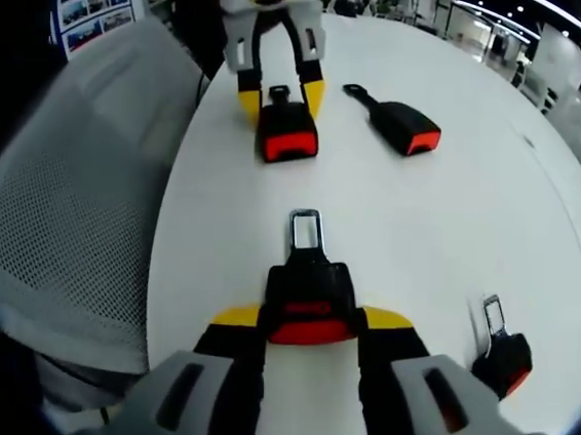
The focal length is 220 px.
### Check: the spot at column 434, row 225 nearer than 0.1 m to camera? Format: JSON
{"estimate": false}

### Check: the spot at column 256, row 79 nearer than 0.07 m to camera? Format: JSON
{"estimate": false}

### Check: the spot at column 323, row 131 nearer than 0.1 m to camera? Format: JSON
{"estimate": false}

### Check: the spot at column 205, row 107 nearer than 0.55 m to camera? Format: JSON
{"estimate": true}

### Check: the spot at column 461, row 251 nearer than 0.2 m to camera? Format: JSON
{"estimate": true}

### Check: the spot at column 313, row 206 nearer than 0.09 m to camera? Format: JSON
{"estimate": false}

